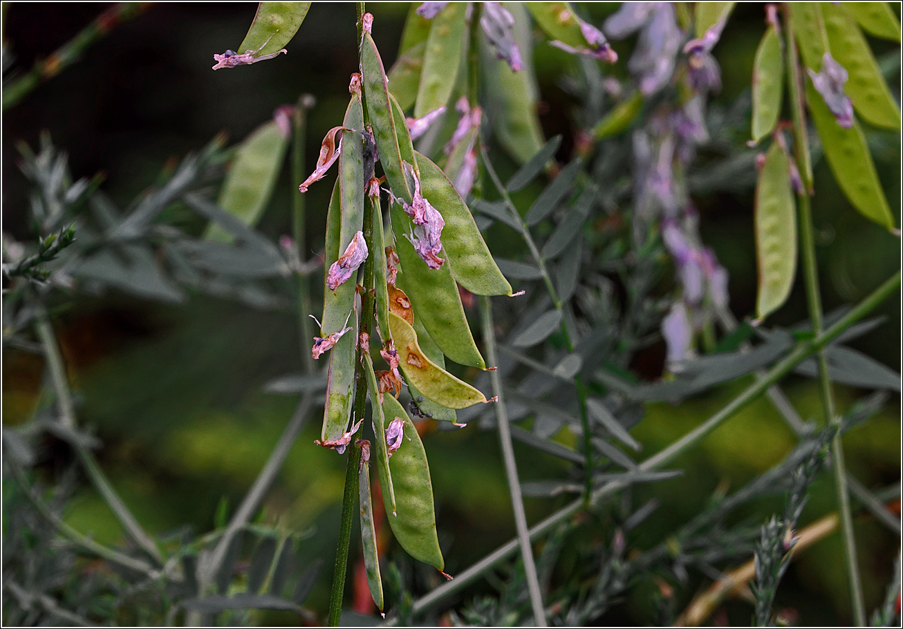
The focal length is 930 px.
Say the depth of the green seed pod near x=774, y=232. 5.4 in
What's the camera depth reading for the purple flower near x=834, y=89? 4.9 in
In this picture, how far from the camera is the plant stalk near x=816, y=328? 5.3 in
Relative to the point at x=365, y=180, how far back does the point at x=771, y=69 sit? 1.5 in
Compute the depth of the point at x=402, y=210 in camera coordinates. 3.6 in
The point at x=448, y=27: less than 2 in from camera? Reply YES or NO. NO
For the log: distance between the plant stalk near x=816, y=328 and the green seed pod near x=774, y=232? 0.6 in
